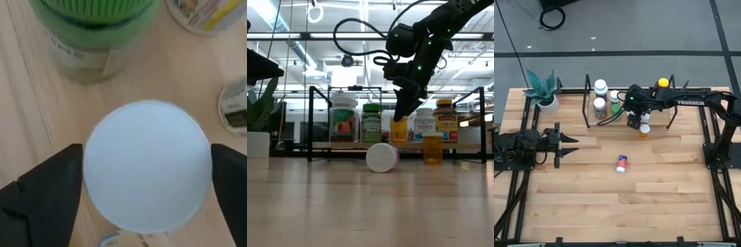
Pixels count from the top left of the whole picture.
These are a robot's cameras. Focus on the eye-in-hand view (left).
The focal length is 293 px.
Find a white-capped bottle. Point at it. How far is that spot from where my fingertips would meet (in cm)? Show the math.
Where the fingertips would meet: at (151, 154), depth ≈ 10.9 cm
White-capped bottle: at (147, 166), depth ≈ 10.0 cm
Ahead = object depth − fingertip depth = 10.0 − 10.9 = -0.9 cm
Right of the fingertips ≈ -0.2 cm
Down from the fingertips ≈ 0.3 cm
Total distance = √(ahead² + right² + down²) = √((-0.9)² + (-0.2)² + 0.3²) = 1.0 cm
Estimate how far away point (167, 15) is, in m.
0.177
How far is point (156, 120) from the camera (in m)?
0.102
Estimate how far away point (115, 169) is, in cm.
10.0
